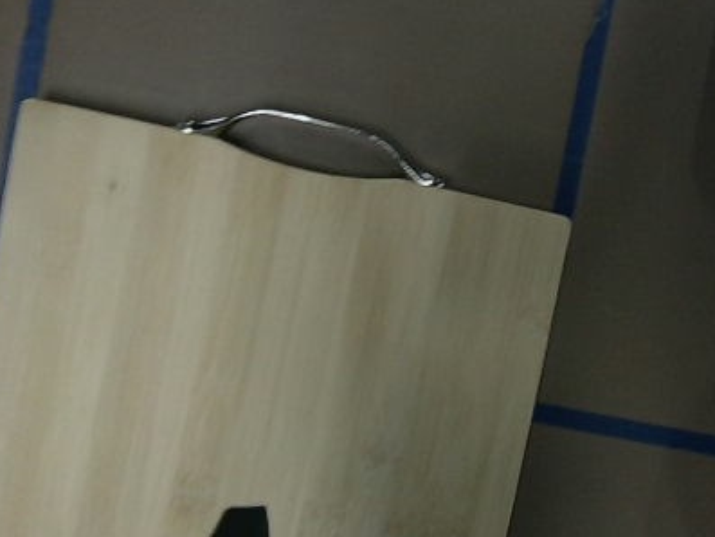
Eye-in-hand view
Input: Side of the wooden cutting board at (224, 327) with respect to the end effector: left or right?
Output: Left.
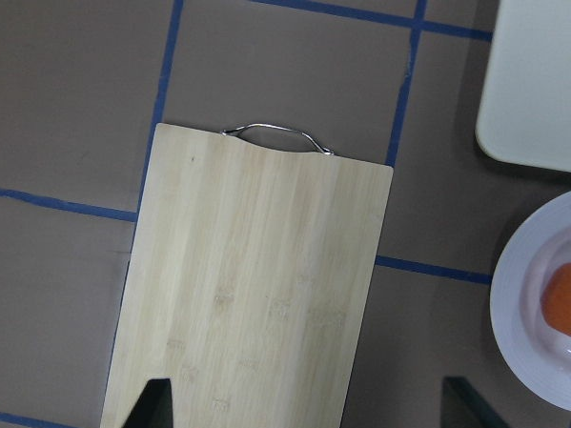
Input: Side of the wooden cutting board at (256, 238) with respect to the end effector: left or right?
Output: Left.
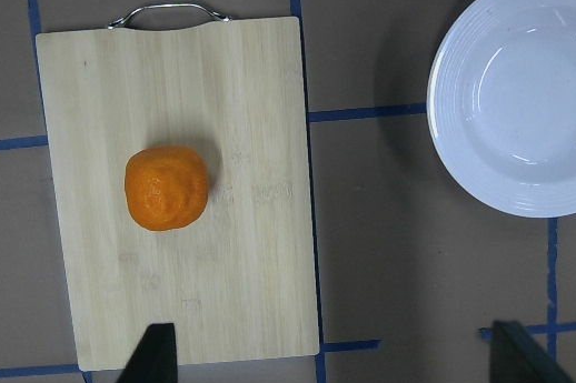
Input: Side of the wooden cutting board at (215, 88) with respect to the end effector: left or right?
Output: Left.
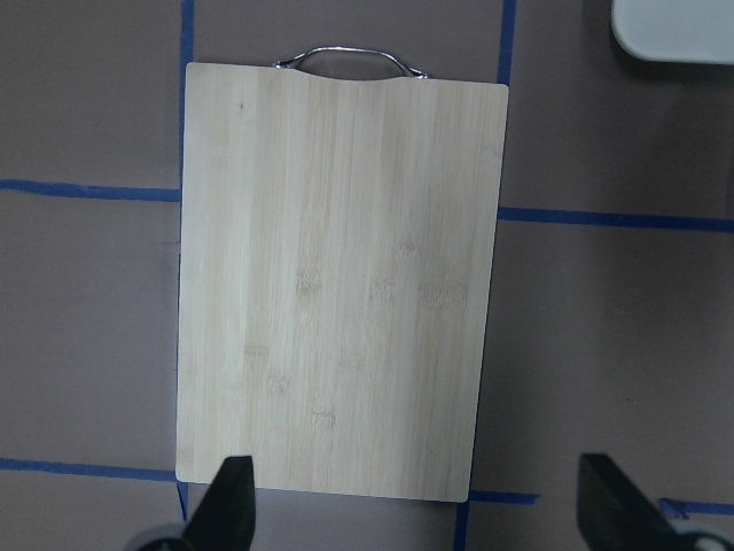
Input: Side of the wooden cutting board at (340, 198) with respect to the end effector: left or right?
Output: Left.
